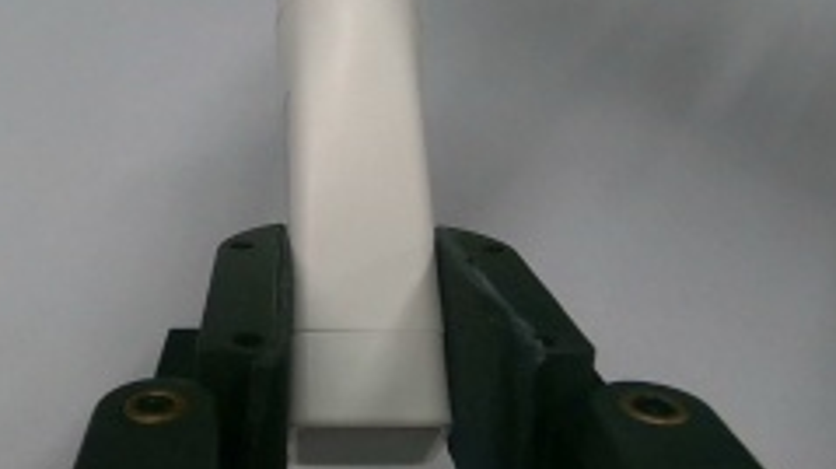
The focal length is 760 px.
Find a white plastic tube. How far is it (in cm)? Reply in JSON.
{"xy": [355, 201], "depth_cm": 10.0}
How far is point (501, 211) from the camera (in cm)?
18.5
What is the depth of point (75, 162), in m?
0.180
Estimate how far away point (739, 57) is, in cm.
22.9
